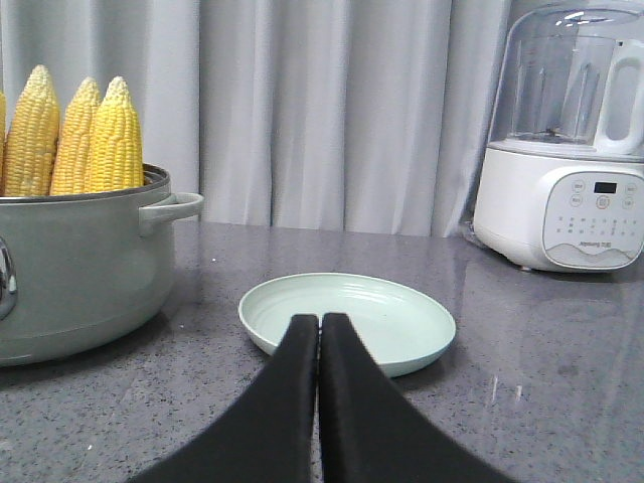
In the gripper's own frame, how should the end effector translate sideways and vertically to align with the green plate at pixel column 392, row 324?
Right: 7.3 centimetres, down: 19.2 centimetres.
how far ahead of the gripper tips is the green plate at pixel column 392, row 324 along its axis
31.3 centimetres.
